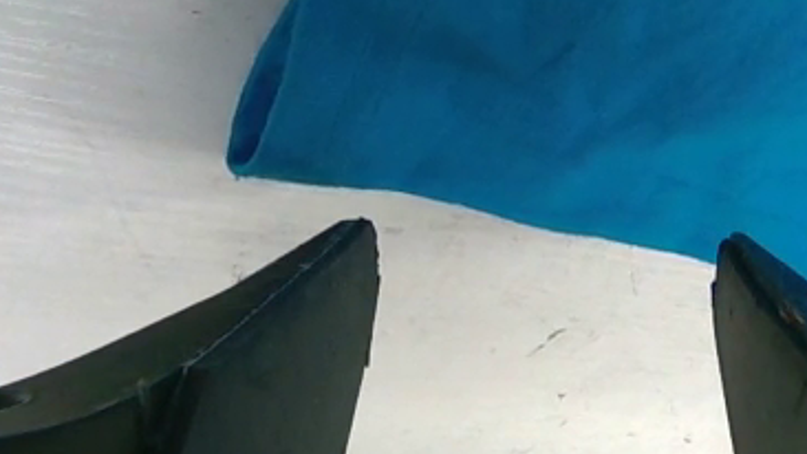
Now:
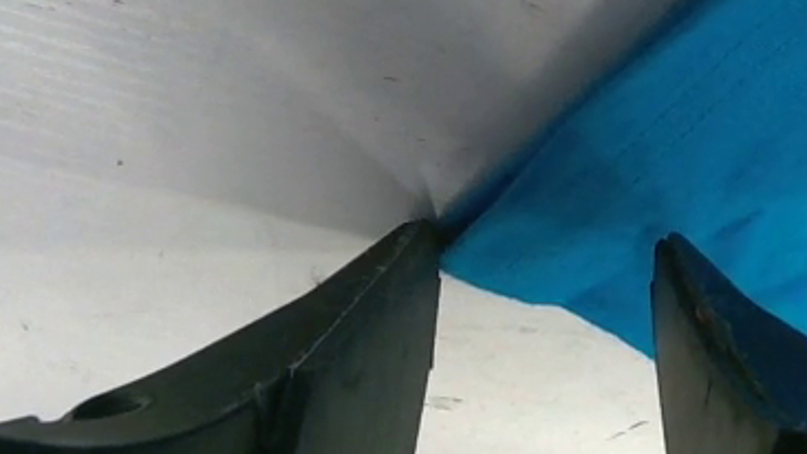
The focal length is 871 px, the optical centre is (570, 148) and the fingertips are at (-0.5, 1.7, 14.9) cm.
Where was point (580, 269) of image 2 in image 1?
[402, 139]
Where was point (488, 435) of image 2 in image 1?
[399, 364]
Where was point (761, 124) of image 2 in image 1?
out of view
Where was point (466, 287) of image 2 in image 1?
[285, 186]
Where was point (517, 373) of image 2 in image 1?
[402, 286]
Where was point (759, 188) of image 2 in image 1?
[559, 15]
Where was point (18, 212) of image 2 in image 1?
out of view
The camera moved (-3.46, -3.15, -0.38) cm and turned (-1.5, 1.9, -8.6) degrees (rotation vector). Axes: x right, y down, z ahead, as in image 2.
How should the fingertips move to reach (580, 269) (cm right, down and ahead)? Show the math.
In image 1: (402, 139)
Lens distortion: small
With the camera's turn undone = (402, 139) rotated by (1.5, -1.9, 8.6) degrees = (377, 89)
Parallax in x = 377 − 580 = -203 px
Pixels from centre = 377 − 570 = -193 px
Depth = (focal length × move right − pixels from centre × move ahead) ÷ parallax = (871 × (-3.46) − (-193) × (-0.38)) ÷ (-203) = (-3013.66 − 73.34) ÷ (-203) = -3087 ÷ (-203) = 15.2 cm
Right of the camera = (x − centre x) × depth ÷ focal length = (580 − 570) × 15.2 ÷ 871 = 0.2 cm
Down from the camera = (y − centre y) × depth ÷ focal length = (269 − 148) × 15.2 ÷ 871 = 2.1 cm
Offset = (right, down, depth) − fingertips = (0.2, 2.1, 15.2) − (-0.5, 1.7, 14.9) = (0.7, 0.4, 0.3) cm
Would the fingertips close on that exact spot? yes
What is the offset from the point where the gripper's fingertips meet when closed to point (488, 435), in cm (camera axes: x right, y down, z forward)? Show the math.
In image 1: (399, 364)
Lens distortion: small
With the camera's turn undone = (399, 364) rotated by (1.5, -1.9, 8.6) degrees = (341, 311)
Parallax in x = 341 − 488 = -147 px
Pixels from centre = 341 − 570 = -229 px
Depth = (focal length × move right − pixels from centre × move ahead) ÷ parallax = (871 × (-3.46) − (-229) × (-0.38)) ÷ (-147) = (-3013.66 − 87.02) ÷ (-147) = -3100.68 ÷ (-147) = 21.1 cm
Right of the camera = (x − centre x) × depth ÷ focal length = (488 − 570) × 21.1 ÷ 871 = -2.0 cm
Down from the camera = (y − centre y) × depth ÷ focal length = (435 − 148) × 21.1 ÷ 871 = 7.0 cm
Offset = (right, down, depth) − fingertips = (-2.0, 7.0, 21.1) − (-0.5, 1.7, 14.9) = (-1.5, 5.3, 6.2) cm
Would the fingertips close on that exact spot? no
